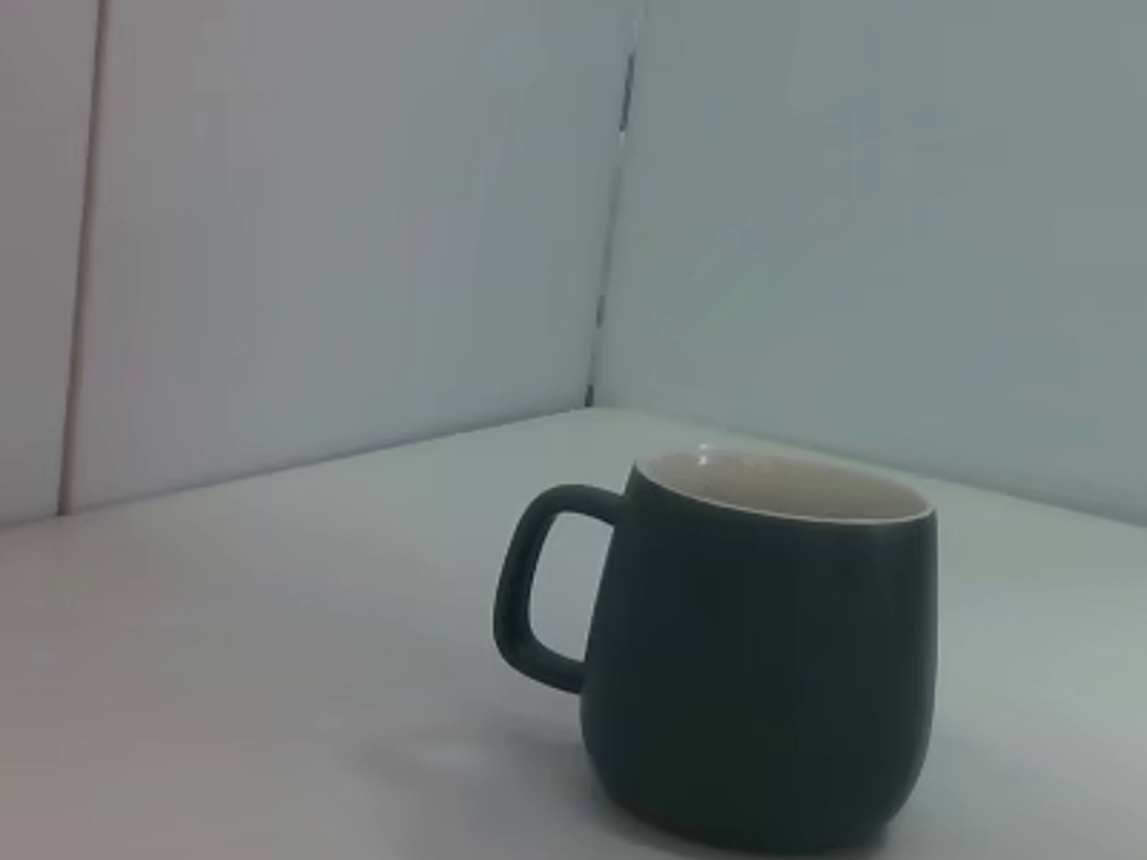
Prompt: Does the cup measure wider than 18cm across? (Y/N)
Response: N.

